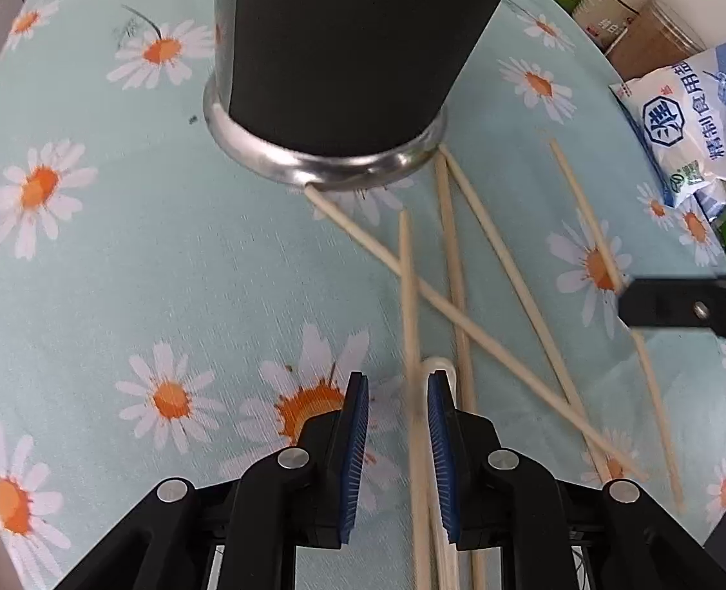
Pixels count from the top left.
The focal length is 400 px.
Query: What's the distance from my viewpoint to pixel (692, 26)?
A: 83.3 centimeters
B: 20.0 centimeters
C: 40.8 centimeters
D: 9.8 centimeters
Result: B: 20.0 centimeters
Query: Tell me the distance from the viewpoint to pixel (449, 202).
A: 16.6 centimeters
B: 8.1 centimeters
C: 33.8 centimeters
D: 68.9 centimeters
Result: A: 16.6 centimeters
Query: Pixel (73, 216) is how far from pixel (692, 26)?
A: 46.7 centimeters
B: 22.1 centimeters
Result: A: 46.7 centimeters
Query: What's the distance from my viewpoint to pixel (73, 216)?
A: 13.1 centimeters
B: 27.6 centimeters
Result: A: 13.1 centimeters
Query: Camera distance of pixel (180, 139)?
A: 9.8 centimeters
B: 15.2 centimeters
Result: B: 15.2 centimeters
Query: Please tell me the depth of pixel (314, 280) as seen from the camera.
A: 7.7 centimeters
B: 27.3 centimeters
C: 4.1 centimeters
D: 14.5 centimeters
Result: D: 14.5 centimeters
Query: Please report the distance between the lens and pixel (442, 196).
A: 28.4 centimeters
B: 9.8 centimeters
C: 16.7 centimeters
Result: C: 16.7 centimeters
